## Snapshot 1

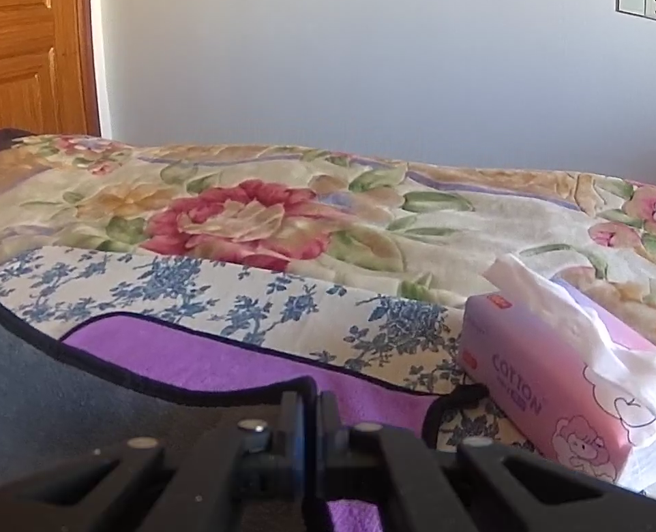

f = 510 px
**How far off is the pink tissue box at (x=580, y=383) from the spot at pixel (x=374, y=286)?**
0.243 meters

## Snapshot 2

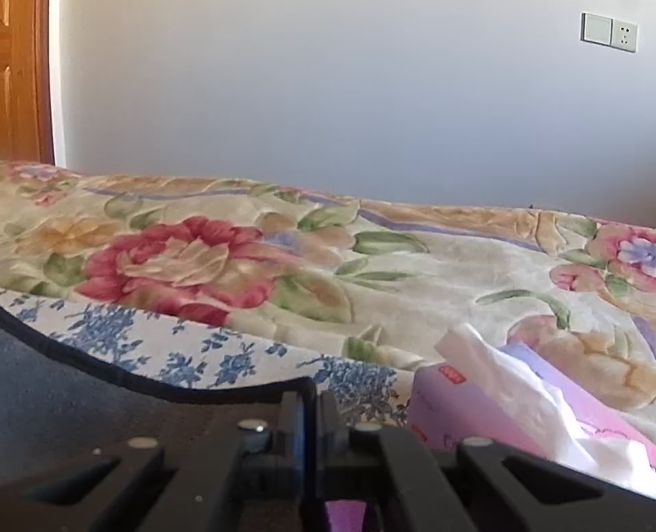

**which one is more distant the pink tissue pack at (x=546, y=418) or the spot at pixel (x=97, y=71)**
the spot at pixel (x=97, y=71)

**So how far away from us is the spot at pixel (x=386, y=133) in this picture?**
1.476 meters

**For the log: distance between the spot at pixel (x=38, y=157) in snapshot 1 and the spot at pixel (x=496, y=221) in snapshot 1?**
0.817 meters

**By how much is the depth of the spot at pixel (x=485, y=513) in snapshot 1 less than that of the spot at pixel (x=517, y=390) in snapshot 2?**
0.154 meters

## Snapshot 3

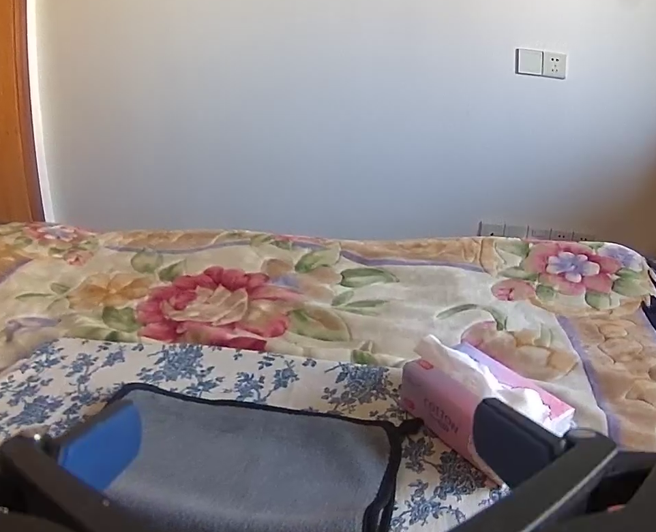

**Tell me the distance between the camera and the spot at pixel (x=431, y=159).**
1.639 meters

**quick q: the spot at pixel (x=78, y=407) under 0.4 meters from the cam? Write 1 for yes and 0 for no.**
0

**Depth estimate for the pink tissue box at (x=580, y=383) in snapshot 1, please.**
0.230 meters

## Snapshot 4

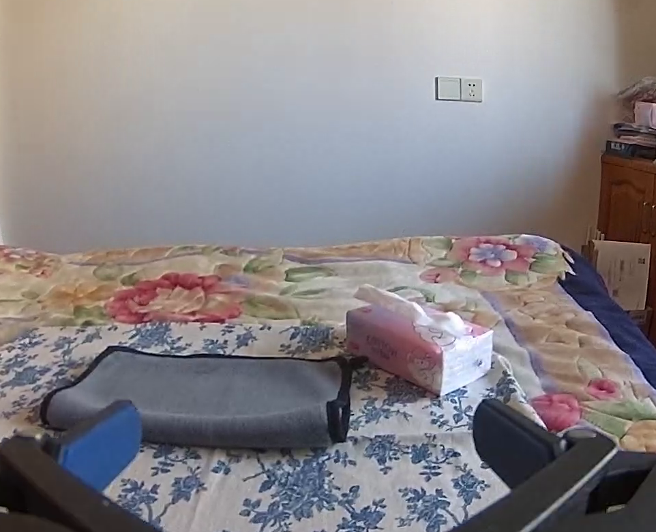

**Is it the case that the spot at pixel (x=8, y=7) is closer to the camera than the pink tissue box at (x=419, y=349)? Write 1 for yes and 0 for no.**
0

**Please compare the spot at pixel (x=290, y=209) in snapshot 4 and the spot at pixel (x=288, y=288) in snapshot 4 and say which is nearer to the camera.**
the spot at pixel (x=288, y=288) in snapshot 4

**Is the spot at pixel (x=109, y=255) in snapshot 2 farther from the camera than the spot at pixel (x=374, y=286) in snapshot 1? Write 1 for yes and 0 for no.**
1

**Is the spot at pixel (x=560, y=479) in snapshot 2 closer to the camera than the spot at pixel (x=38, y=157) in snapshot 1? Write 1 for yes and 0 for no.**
1

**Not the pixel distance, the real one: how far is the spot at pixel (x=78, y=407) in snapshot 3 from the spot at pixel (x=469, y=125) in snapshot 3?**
1.447 meters

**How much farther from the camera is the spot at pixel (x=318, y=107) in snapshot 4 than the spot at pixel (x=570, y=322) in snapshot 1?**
1.501 meters

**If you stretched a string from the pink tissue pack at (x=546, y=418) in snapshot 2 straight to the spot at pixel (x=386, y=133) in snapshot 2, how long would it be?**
1.353 meters

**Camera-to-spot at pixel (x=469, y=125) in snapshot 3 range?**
1.574 meters

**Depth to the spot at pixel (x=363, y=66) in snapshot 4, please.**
1.694 meters

